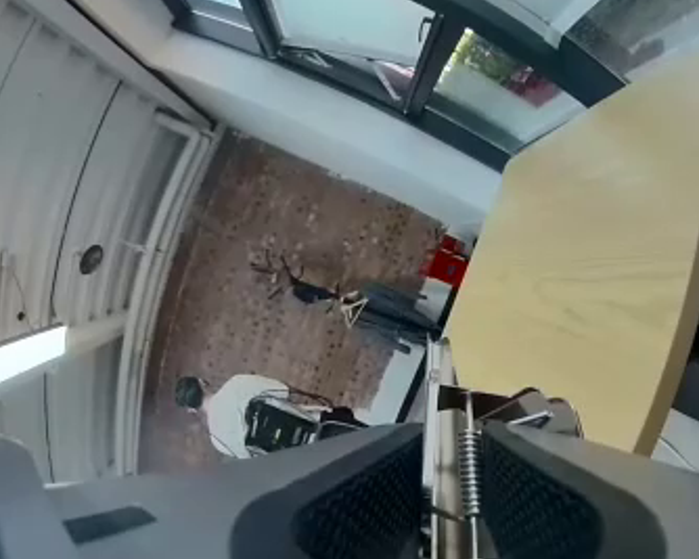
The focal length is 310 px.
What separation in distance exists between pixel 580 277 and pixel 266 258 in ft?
9.22

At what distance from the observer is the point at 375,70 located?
1.59 metres

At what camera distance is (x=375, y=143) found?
169.8cm

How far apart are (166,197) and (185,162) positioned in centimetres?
31.0

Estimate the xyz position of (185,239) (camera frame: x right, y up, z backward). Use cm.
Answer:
(-153.1, 34.8, -296.8)

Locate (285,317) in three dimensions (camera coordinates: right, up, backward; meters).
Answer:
(-0.583, -0.339, -2.989)

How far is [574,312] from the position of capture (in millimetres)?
325

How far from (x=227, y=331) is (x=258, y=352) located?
1.134 ft

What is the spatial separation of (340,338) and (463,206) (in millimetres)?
1707

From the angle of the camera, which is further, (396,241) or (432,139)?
(396,241)

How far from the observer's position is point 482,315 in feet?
1.98

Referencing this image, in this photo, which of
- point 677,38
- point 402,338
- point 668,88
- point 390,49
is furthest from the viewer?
point 402,338

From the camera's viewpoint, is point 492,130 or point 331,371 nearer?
point 492,130

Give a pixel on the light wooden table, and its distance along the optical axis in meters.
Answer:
[610,262], 0.284 meters

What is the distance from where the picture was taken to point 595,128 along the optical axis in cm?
38.4

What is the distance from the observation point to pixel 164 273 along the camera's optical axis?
2.90 m

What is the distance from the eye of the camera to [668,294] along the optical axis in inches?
7.52

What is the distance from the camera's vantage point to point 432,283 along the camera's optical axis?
105.97 inches
